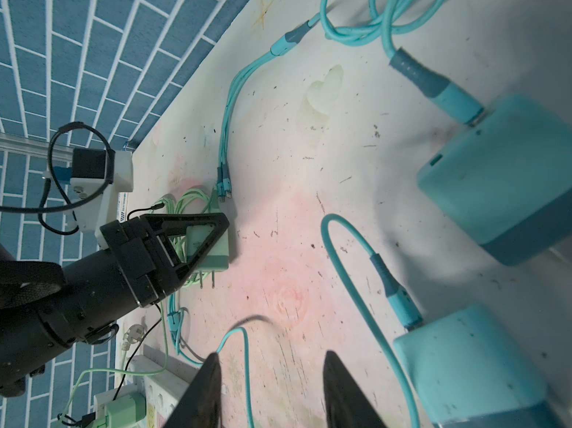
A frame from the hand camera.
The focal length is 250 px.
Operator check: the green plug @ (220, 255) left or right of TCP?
Left
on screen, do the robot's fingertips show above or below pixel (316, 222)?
Below
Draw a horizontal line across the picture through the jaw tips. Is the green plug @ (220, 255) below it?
No
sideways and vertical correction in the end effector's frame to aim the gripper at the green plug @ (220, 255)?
Left 4.7 cm and down 5.6 cm
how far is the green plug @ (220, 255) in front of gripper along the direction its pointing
15.3 cm
